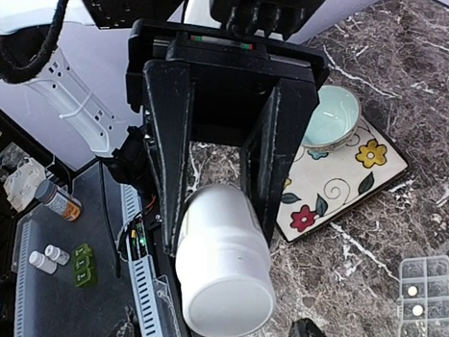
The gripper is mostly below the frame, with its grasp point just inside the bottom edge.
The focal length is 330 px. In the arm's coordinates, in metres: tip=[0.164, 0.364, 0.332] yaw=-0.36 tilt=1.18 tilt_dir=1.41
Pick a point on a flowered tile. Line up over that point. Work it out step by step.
Flowered tile: at (328, 184)
Spot straight below the gripper: (214, 335)
Gap right in the image ≈ 0.033 m
Gap up in the image ≈ 0.254 m
Image right, in the arm's axes = (cos(yaw), sin(yaw)) = (cos(-0.36), sin(-0.36)) = (0.936, -0.352)
Image up, in the arm's axes = (-sin(yaw), cos(yaw)) = (0.352, 0.936)
Move = gap right * image right + gap up * image up = 0.033 * (0.936, -0.352) + 0.254 * (0.352, 0.936) = (0.120, 0.226) m
Goal = tip + move = (0.164, 0.364) + (0.120, 0.226) = (0.284, 0.590) m
Distance to move = sqrt(0.120^2 + 0.226^2) = 0.256 m
Lined up to begin with (within 0.02 m)? 0.256 >= 0.02, so no
